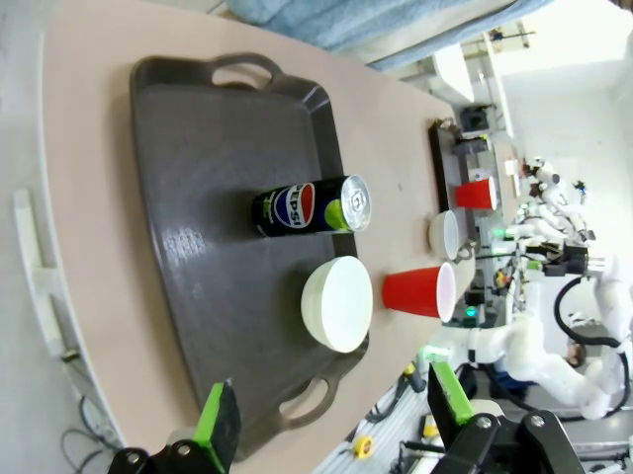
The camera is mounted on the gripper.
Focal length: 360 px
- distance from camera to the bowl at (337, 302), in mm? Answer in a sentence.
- The camera sees the bowl at (337, 302) at a depth of 398 millimetres.
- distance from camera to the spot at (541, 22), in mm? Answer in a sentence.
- The camera sees the spot at (541, 22) at a depth of 2826 millimetres.
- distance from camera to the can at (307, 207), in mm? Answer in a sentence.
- The camera sees the can at (307, 207) at a depth of 315 millimetres.
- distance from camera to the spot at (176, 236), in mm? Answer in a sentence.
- The camera sees the spot at (176, 236) at a depth of 297 millimetres.
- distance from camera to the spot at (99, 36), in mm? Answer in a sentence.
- The camera sees the spot at (99, 36) at a depth of 231 millimetres.
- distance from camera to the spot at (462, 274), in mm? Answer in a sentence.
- The camera sees the spot at (462, 274) at a depth of 1037 millimetres.
